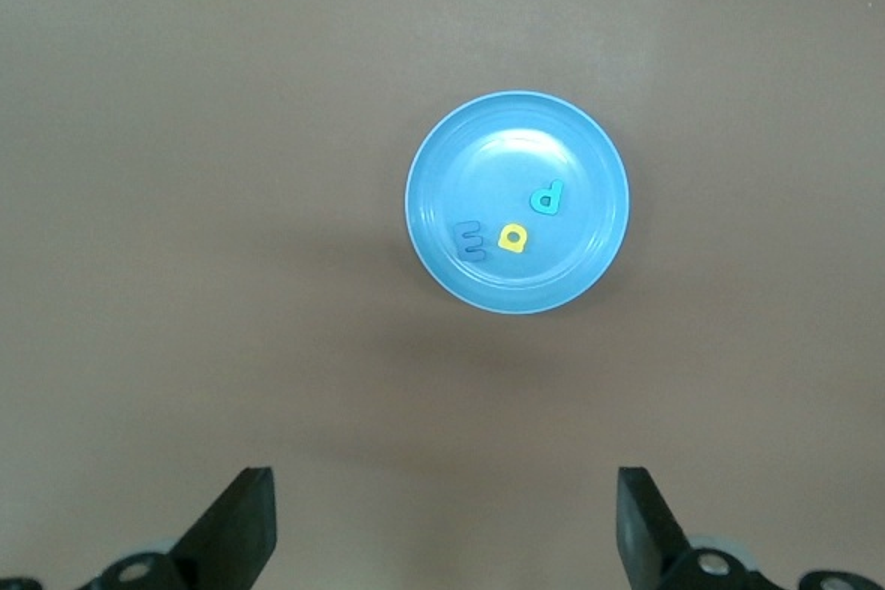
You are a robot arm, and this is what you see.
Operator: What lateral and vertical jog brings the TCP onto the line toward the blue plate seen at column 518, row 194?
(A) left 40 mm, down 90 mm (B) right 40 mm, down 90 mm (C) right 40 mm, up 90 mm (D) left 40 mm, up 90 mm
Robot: (C) right 40 mm, up 90 mm
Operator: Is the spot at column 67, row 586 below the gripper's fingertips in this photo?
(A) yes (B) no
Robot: (A) yes
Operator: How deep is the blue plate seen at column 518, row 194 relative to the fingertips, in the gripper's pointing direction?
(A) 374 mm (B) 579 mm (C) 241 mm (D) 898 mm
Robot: (A) 374 mm
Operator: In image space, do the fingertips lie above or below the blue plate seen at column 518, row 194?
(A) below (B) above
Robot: (A) below
